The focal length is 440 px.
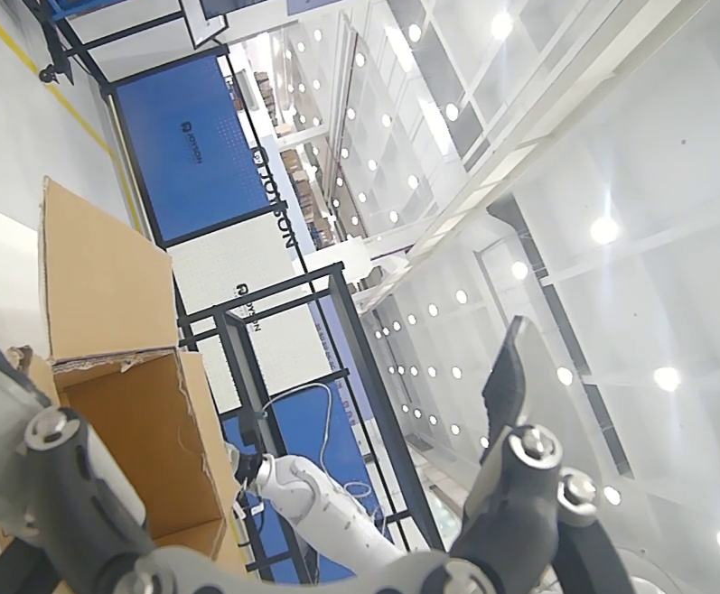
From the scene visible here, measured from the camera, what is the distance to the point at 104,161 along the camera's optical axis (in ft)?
9.626

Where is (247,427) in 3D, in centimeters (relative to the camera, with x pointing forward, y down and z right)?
(109.1, 33.9, -28.9)

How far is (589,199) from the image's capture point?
15.960 feet

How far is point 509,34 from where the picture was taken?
458.8cm

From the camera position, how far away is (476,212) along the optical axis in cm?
576.7

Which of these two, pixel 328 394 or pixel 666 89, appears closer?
pixel 328 394

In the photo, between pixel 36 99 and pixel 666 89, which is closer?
pixel 36 99

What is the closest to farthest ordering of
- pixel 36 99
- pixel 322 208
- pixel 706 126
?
pixel 36 99
pixel 706 126
pixel 322 208

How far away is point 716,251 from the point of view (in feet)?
13.959

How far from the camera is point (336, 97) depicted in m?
5.332

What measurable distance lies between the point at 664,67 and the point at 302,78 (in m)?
3.737

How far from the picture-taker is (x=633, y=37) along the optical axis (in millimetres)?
4296

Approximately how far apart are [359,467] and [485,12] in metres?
4.606

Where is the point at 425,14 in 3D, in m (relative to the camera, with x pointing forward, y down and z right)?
(4.699, -3.012, 0.707)

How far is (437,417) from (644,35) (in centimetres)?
494.5

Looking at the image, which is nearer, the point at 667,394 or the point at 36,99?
the point at 36,99

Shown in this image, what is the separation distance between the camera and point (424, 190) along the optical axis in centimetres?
583.5

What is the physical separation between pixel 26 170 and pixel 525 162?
481.9 cm

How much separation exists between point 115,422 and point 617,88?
5430 mm

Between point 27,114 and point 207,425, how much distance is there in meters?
2.327

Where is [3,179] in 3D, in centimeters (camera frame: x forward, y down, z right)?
(158.6, -49.4, -147.1)

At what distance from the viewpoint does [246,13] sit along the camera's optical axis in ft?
10.885

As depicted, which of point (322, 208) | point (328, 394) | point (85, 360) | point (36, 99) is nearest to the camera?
point (85, 360)
